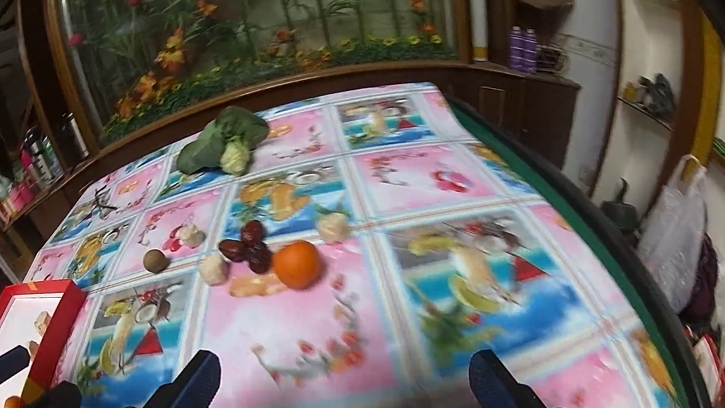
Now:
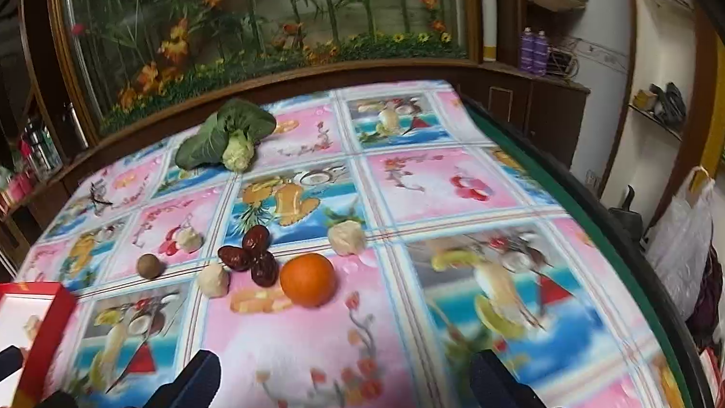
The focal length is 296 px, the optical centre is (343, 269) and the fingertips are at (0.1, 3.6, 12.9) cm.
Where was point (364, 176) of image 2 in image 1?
[351, 174]
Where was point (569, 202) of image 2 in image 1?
[549, 191]
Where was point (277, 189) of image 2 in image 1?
[271, 188]
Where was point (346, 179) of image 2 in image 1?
[335, 177]
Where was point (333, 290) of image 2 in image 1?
[320, 274]
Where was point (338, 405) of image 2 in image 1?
[324, 372]
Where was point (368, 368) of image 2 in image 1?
[351, 339]
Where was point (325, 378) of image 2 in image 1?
[313, 349]
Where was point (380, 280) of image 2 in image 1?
[363, 264]
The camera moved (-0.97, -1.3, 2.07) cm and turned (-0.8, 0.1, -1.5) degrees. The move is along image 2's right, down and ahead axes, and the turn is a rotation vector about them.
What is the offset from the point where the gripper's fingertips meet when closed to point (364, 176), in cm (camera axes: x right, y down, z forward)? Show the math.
Same point in image 1: (351, 174)
Lens distortion: small
Without the rotation = (351, 174) rotated by (0.8, -0.1, 1.5) degrees = (353, 170)
Parallax in x = 353 - 364 = -11 px
Pixels from centre = 353 - 343 = 10 px
Depth = (focal length · move right - pixels from centre · move ahead) / parallax = (296 · (-0.97) - 10 · 2.07) / (-11) = (-287.12 - 20.7) / (-11) = -307.82 / (-11) = 28.0 cm
Right of the camera ≈ 2.0 cm
Down from the camera ≈ -9.2 cm
Offset = (right, down, depth) - fingertips = (2.0, -9.2, 28.0) - (0.1, 3.6, 12.9) = (1.9, -12.8, 15.1) cm
Between the fingers? no
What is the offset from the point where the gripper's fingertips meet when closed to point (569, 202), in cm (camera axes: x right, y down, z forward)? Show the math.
Same point in image 1: (549, 191)
Lens distortion: too large to triangulate
Depth by eye ≈ 22.3 cm
Right of the camera ≈ 22.4 cm
Down from the camera ≈ -6.7 cm
Offset = (right, down, depth) - fingertips = (22.4, -6.7, 22.3) - (0.1, 3.6, 12.9) = (22.3, -10.3, 9.4) cm
Between the fingers? no
